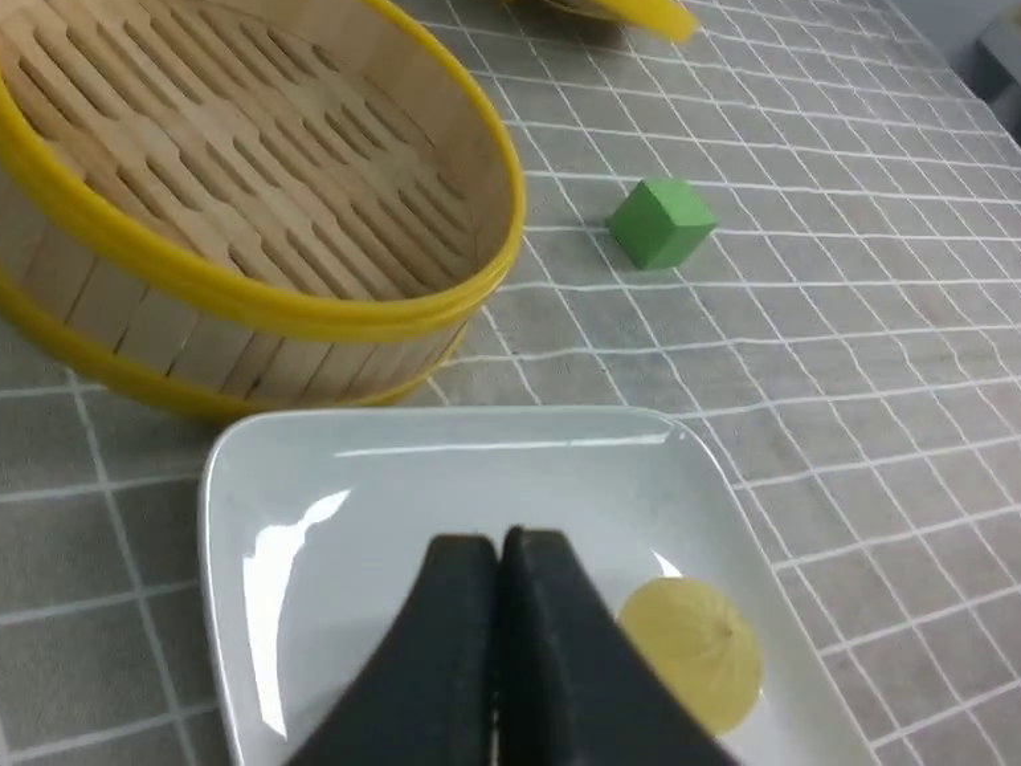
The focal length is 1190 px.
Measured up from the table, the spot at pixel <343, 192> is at 2.7 cm.
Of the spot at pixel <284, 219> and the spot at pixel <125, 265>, the spot at pixel <125, 265> is higher.
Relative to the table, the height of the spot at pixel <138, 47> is 2.7 cm.
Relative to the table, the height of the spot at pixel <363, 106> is 3.1 cm.
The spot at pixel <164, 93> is 2.7 cm above the table.
